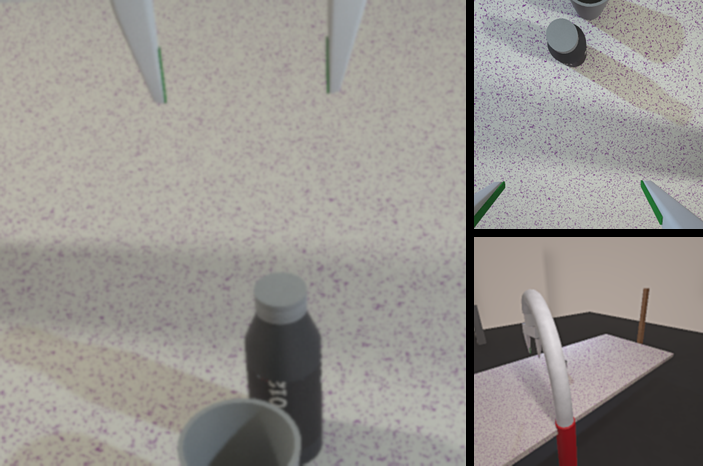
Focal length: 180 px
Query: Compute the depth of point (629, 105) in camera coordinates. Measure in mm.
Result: 308 millimeters.
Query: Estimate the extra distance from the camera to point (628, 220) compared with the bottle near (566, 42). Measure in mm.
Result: 187 millimeters.
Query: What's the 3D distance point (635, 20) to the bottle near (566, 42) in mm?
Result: 169 millimeters.
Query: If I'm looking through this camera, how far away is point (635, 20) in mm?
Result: 280 millimeters.
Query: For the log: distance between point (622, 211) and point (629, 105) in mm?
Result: 211 millimeters.
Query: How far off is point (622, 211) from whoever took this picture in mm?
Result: 352 millimeters.
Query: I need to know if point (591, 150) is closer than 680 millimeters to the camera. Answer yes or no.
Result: Yes.
